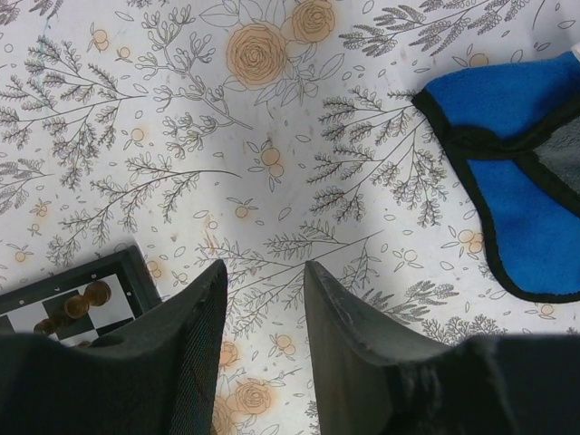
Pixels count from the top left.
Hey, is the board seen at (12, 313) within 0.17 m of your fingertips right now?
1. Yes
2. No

2.

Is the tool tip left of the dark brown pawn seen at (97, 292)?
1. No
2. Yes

1.

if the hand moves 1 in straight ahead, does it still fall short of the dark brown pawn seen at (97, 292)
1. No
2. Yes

2.

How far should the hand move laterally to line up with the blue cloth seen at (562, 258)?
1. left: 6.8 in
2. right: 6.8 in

2.

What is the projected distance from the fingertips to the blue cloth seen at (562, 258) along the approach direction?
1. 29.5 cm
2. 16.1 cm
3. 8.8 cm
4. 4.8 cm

4.

